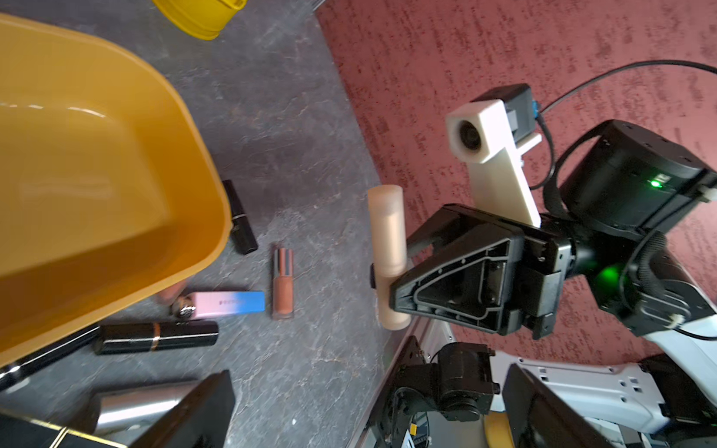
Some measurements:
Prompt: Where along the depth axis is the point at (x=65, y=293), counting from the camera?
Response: 19.9cm

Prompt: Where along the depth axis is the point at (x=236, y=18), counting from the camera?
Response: 43.9cm

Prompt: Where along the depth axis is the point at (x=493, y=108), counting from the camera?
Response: 16.8cm

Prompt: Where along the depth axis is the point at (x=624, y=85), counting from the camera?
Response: 51.6cm

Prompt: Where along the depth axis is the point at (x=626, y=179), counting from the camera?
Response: 18.8cm

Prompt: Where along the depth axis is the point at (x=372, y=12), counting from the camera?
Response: 68.1cm

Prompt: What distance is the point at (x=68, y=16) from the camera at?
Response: 25.4cm

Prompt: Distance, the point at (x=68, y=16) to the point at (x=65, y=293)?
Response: 22.1cm

